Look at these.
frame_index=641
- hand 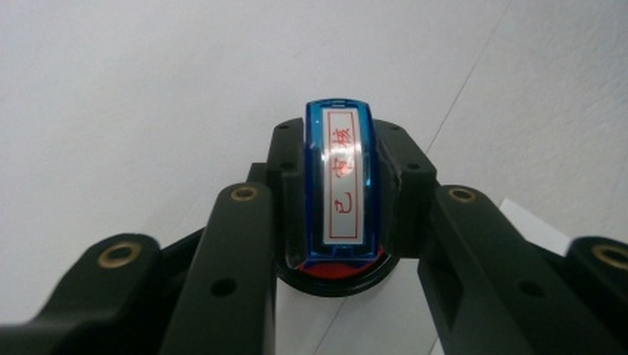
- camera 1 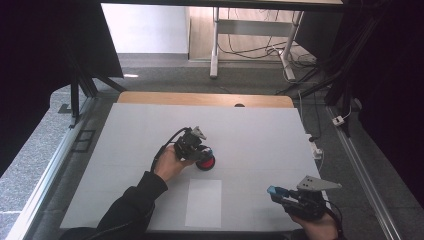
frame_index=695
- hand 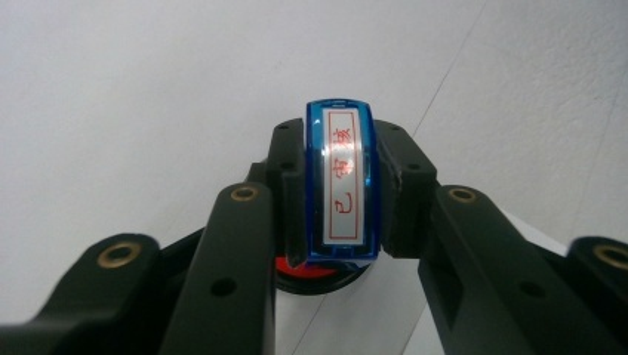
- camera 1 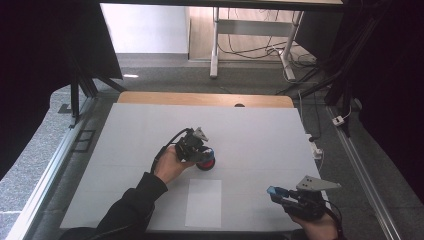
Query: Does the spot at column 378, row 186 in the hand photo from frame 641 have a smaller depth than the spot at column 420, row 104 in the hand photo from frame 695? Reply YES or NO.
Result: YES
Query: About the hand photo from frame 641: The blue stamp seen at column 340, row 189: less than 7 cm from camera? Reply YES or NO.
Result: NO
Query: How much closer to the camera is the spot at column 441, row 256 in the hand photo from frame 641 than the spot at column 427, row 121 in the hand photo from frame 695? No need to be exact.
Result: 10 cm
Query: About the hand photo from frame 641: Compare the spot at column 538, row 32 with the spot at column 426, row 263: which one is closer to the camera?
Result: the spot at column 426, row 263
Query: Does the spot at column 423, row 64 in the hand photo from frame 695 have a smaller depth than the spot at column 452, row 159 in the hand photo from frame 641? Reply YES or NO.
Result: NO
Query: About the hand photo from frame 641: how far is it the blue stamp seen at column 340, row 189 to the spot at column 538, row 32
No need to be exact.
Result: 19 cm
